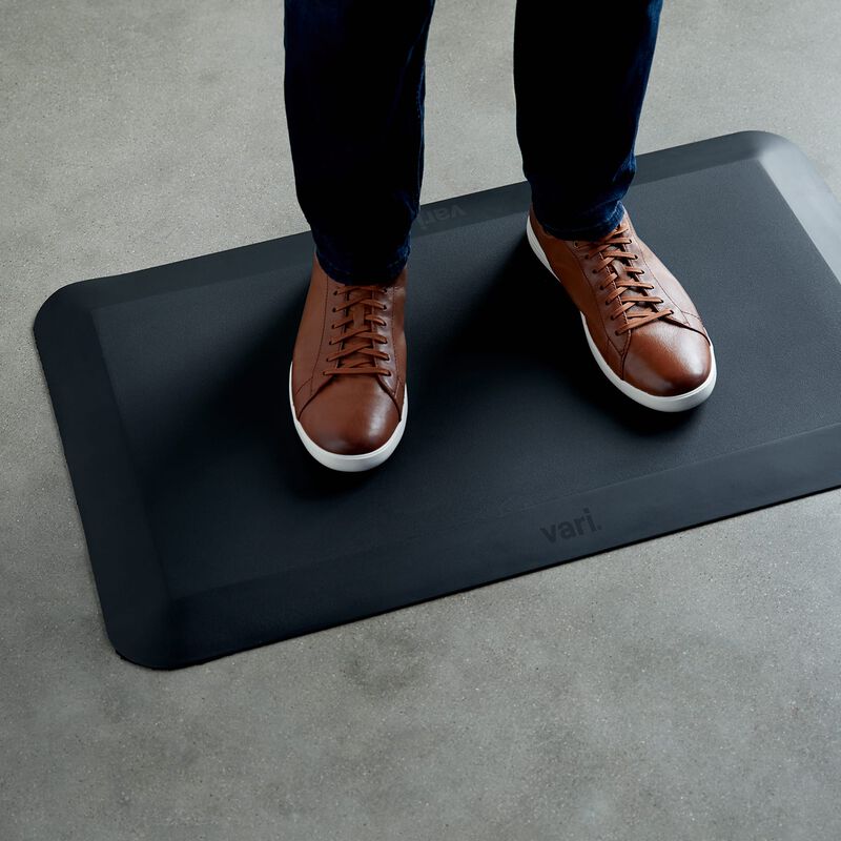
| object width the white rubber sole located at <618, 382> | 0.10 meters. |
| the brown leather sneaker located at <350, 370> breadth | 0.11 meters. |
